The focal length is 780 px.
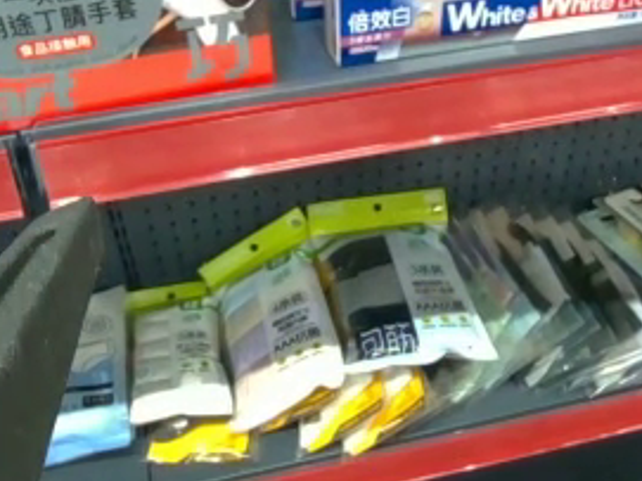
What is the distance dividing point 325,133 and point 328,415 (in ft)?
1.142

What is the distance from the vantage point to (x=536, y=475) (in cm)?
105.2

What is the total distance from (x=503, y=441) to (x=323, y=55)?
0.436 metres

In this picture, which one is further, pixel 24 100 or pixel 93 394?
pixel 93 394

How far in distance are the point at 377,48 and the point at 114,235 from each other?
453 mm

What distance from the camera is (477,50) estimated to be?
1.588ft

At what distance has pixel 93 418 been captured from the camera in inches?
28.69

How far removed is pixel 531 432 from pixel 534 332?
97 mm

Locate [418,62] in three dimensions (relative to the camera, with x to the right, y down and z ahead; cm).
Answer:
(5.7, -10.7, 47.2)

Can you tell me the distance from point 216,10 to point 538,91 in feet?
0.652

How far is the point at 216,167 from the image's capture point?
451 millimetres

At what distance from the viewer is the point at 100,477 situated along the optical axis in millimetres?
726

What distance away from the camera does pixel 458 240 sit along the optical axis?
2.771ft

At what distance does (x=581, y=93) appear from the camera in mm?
481

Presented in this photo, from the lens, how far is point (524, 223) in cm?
88.8

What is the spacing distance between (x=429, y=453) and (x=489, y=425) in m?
0.062

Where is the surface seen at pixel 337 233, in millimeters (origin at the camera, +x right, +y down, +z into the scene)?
(15, -7, 823)

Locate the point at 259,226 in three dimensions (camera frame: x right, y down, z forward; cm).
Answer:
(-7.2, -1.5, 87.6)

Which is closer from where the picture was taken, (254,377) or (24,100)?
(24,100)

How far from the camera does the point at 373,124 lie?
0.460m

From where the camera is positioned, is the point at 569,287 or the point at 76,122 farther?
the point at 569,287
